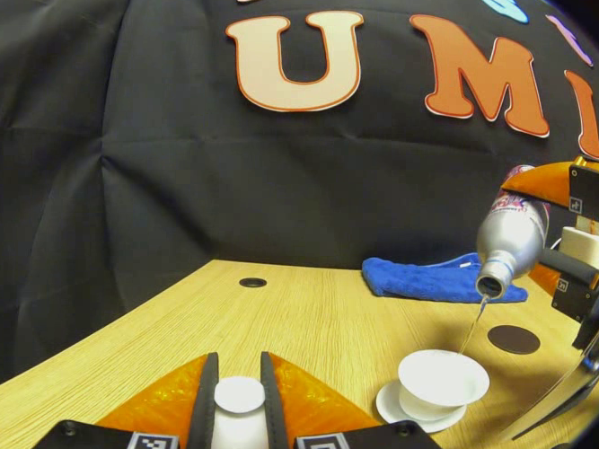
please estimate depth for the saucer located at [388, 405]
I need it in cm. Leave out the unit.
Answer:
19.4
please estimate depth for the teacup lid located at [238, 396]
I need it in cm. Leave out the unit.
Answer:
9.7
please estimate depth for the spot at [53, 365]
I need it in cm. Leave out the unit.
Answer:
17.8
